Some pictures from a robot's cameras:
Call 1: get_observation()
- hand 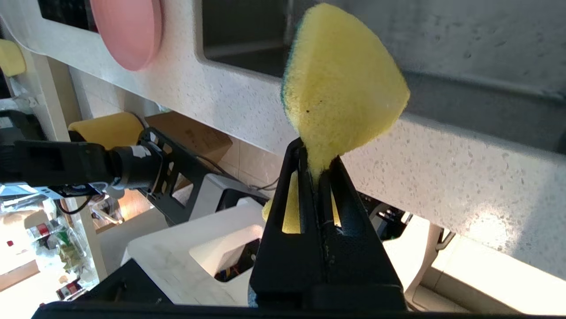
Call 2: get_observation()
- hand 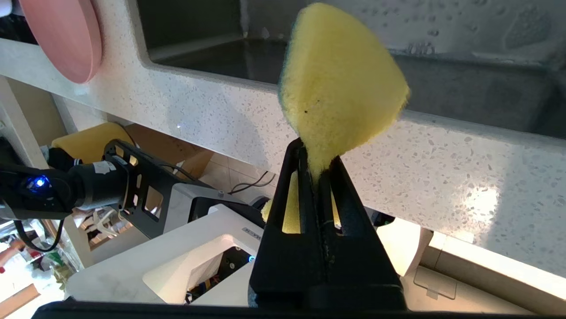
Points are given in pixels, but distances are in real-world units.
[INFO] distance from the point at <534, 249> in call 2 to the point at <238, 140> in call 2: 299 mm
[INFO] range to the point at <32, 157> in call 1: 426 mm
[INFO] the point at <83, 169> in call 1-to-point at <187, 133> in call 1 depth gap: 1075 mm
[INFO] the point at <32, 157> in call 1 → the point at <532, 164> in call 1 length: 615 mm
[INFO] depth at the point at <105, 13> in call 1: 513 mm
